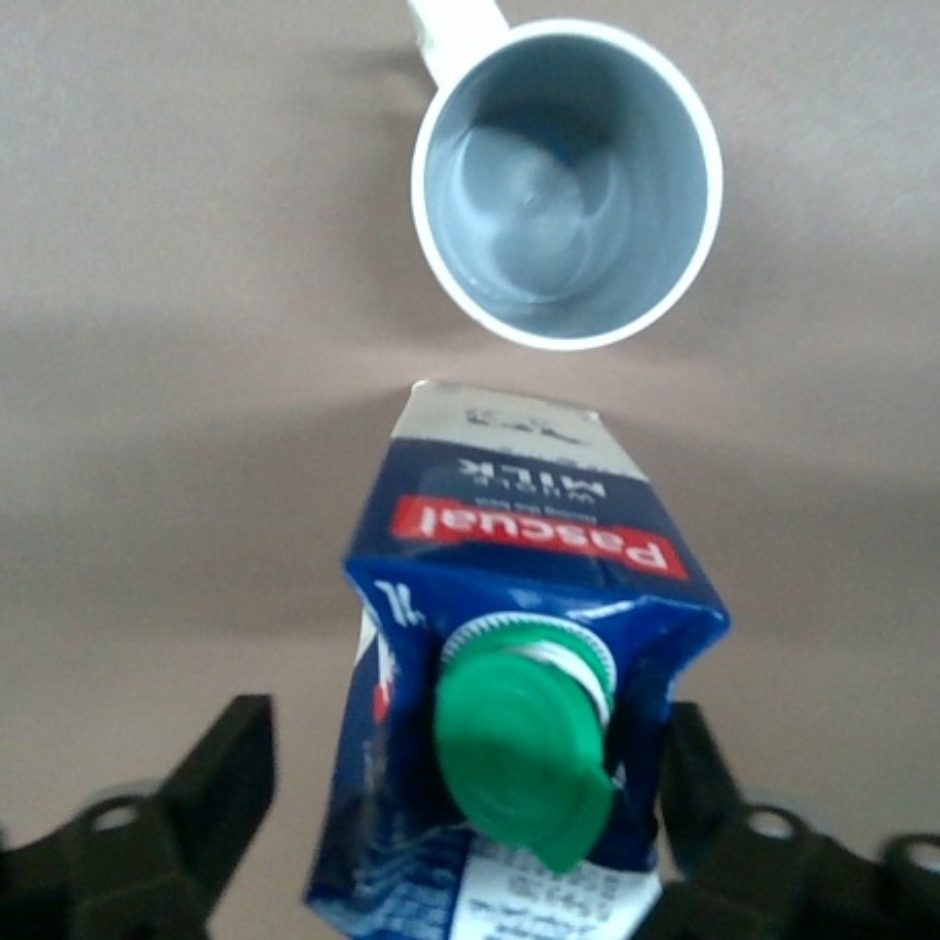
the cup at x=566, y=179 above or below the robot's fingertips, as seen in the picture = above
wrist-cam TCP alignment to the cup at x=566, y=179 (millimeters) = right: 29, up: 152
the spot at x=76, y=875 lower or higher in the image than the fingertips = lower
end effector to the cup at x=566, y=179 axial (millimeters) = 145
